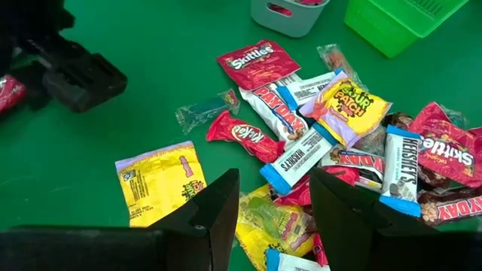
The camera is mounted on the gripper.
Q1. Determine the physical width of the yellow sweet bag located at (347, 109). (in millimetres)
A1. Something like 72 mm.

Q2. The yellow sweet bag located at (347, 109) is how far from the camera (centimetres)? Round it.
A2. Around 27 cm.

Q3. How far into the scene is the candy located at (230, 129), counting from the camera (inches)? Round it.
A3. Close to 10 in.

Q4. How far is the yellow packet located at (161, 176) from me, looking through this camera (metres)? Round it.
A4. I'd estimate 0.24 m.

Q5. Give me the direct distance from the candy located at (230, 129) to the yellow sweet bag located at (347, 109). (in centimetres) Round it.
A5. ~13 cm

